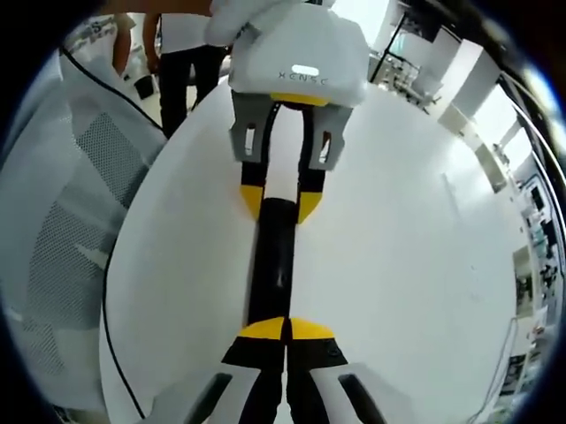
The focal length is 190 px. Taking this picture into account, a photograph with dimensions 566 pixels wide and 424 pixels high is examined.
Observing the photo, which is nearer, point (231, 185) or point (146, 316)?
point (146, 316)

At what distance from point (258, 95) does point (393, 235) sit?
23.0 centimetres

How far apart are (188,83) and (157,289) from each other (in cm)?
119.4

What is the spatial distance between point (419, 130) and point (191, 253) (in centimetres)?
64.5

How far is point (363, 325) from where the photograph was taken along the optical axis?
17.2 centimetres

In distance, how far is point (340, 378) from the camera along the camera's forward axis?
0.153 ft

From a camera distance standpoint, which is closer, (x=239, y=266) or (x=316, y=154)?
(x=316, y=154)

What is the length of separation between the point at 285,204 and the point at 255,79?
0.14 m

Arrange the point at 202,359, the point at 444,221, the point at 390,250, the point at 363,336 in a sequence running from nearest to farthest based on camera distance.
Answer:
the point at 202,359 → the point at 363,336 → the point at 390,250 → the point at 444,221

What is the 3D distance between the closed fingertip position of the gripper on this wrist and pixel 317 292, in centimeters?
6.0

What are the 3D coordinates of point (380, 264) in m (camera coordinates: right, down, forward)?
(0.119, 0.046, 0.205)

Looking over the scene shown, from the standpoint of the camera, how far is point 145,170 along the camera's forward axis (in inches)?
8.76

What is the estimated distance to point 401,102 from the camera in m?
0.48

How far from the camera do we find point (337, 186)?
24.2 cm

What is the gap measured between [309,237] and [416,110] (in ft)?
2.42

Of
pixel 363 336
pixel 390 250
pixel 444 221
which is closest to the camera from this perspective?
pixel 363 336

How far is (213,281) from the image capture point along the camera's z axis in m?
0.17

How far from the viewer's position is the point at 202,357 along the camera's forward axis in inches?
5.42

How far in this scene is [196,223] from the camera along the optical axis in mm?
192

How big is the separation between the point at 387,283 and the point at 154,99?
255.4cm

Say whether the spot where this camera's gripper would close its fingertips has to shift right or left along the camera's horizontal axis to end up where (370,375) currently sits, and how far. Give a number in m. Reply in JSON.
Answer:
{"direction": "right", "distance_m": 0.019}

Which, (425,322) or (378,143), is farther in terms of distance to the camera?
(378,143)

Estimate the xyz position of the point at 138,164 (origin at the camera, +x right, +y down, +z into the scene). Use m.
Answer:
(-0.222, -0.096, 0.210)

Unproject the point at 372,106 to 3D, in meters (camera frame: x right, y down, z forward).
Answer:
(0.242, -0.330, 0.389)

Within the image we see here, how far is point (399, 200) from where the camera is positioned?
254 millimetres

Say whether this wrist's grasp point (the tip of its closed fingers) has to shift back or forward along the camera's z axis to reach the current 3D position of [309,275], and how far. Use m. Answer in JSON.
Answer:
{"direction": "forward", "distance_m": 0.061}

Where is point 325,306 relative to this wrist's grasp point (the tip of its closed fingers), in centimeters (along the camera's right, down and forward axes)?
(3.2, 2.7, 4.9)
